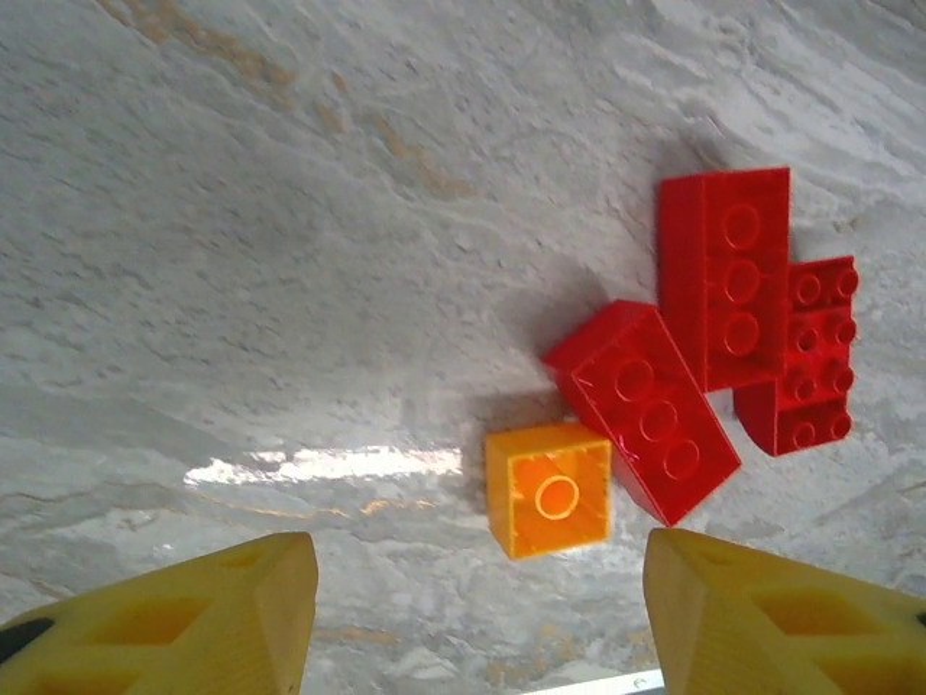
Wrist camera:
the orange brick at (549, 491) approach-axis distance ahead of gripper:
6.1 cm
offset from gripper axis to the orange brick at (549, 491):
2.1 cm right and 3.6 cm down
